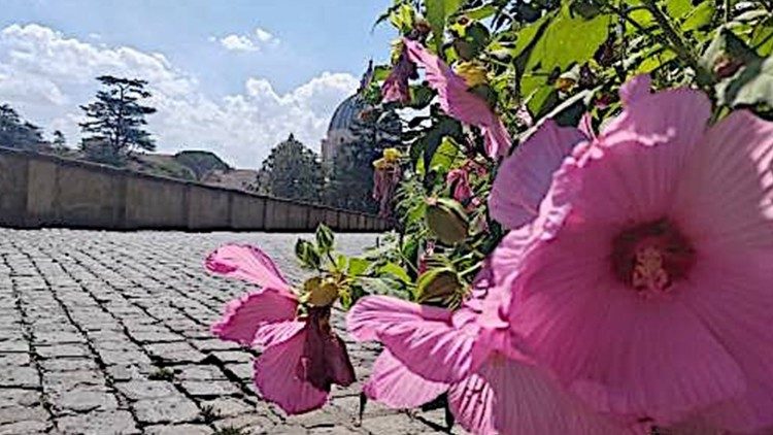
> Along the viewing direction, how far away is the pink hibiscus flower near (279, 333)?
66.4 centimeters.
> I want to know how far the red flower center is from the camera.
49.7 centimeters.
> How far is the red flower center near (651, 257) located from the pink hibiscus flower near (279, 333)?
23.1 centimeters.
